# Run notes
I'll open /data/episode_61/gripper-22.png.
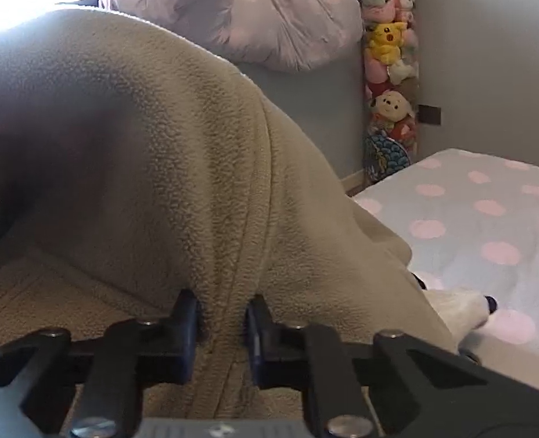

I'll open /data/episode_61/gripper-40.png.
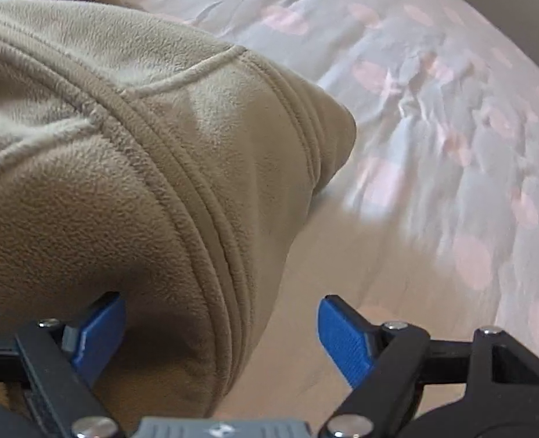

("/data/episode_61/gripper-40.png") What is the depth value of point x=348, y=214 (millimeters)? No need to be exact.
roughly 417 millimeters
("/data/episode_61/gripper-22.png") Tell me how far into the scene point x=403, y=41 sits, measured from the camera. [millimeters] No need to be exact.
roughly 1689 millimeters
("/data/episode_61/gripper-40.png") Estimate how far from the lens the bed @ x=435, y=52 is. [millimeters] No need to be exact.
roughly 677 millimeters
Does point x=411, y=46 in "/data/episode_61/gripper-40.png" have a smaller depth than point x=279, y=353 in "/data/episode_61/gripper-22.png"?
no
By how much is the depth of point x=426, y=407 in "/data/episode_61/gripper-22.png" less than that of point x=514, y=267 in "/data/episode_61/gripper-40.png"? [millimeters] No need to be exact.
421 millimeters
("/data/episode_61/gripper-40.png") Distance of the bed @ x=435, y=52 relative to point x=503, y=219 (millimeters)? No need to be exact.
roughly 329 millimeters
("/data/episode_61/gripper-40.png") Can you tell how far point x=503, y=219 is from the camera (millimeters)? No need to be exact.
roughly 522 millimeters
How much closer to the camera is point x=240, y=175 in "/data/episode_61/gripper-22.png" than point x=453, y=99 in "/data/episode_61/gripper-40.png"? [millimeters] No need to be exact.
485 millimeters
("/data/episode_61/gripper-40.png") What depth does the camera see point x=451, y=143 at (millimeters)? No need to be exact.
roughly 552 millimeters
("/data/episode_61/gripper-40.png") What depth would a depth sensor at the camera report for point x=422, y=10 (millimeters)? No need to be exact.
roughly 758 millimeters
